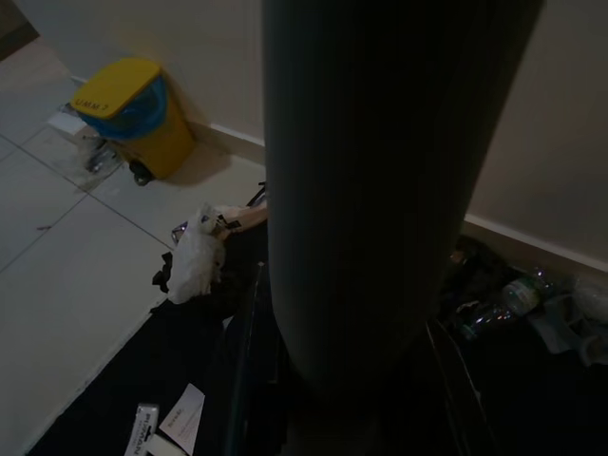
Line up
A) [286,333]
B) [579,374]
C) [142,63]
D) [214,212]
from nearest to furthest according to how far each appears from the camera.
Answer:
[286,333], [579,374], [214,212], [142,63]

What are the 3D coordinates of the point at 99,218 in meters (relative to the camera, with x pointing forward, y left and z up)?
(0.876, 0.481, 0.024)

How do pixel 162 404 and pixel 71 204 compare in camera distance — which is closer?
pixel 162 404

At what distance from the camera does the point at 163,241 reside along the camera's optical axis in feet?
2.578

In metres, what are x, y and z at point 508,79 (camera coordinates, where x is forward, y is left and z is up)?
(0.041, -0.022, 0.016)

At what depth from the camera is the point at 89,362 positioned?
2.189 feet

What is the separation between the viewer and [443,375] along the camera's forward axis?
0.214 ft

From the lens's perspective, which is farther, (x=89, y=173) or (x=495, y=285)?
(x=89, y=173)

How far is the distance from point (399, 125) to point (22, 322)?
95.9 centimetres

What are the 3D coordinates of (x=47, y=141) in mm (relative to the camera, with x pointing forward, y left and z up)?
(1100, 757, 257)

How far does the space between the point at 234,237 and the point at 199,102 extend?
1.030ft

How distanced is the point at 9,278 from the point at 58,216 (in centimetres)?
17.2

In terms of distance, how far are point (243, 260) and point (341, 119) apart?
0.663 meters

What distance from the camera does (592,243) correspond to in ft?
1.541

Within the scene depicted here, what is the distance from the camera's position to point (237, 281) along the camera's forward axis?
2.120 feet

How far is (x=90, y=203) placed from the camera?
910 mm

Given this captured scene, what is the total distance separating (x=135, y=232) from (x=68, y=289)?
0.573ft

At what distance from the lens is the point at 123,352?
649 millimetres

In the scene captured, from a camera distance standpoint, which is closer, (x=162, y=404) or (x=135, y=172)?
(x=162, y=404)

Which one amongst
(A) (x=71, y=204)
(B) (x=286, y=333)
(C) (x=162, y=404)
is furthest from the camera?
(A) (x=71, y=204)

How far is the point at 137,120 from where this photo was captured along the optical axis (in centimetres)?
78.2

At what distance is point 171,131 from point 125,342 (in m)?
0.455

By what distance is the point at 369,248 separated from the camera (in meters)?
0.051
